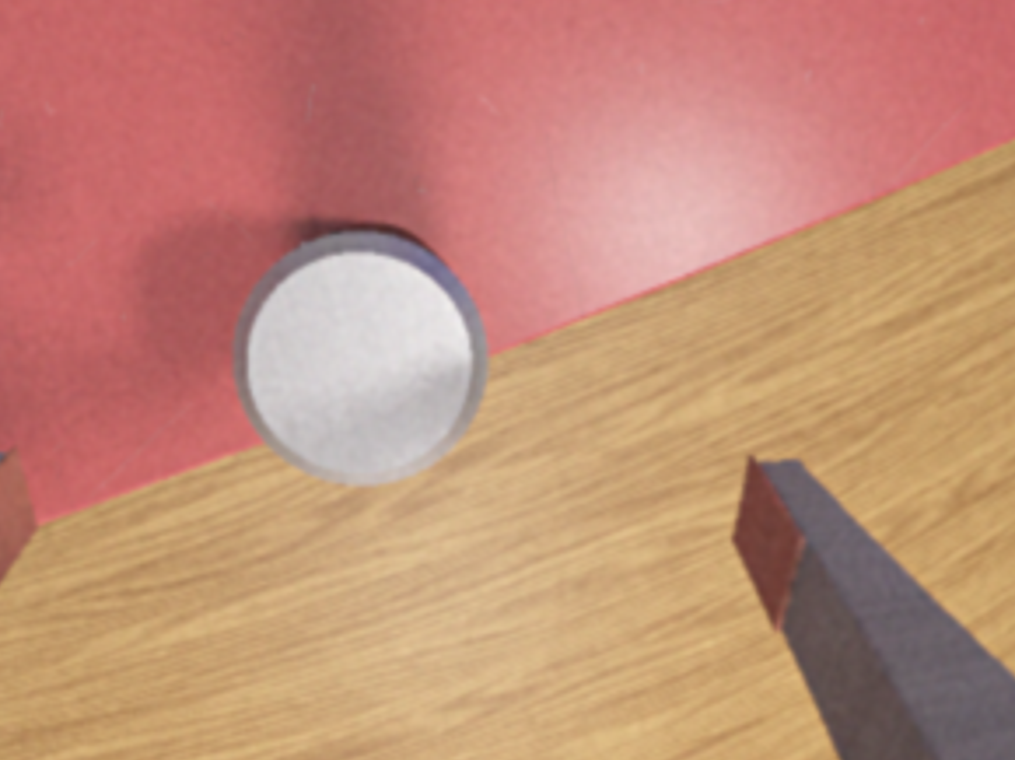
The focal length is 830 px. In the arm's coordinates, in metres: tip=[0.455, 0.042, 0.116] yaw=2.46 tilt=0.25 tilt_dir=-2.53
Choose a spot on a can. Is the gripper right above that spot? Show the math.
Can: pixel (362, 355)
Spot straight below the gripper: (378, 393)
Gap right in the picture ≈ -0.003 m
Gap up in the picture ≈ 0.007 m
Picture right, in the arm's axes = (cos(yaw), sin(yaw)) = (cos(2.46), sin(2.46)) = (-0.777, 0.630)
Picture up, in the arm's axes = (-sin(yaw), cos(yaw)) = (-0.630, -0.777)
Move = gap right × picture right + gap up × picture up = -0.003 × (-0.777, 0.630) + 0.007 × (-0.630, -0.777) = (-0.002, -0.007) m
Target = tip + move = (0.455, 0.042) + (-0.002, -0.007) = (0.453, 0.035) m
Distance to move = √((-0.002)² + (-0.007)²) = 0.007 m
Lined up (within 0.02 m)? 0.007 < 0.02, so yes
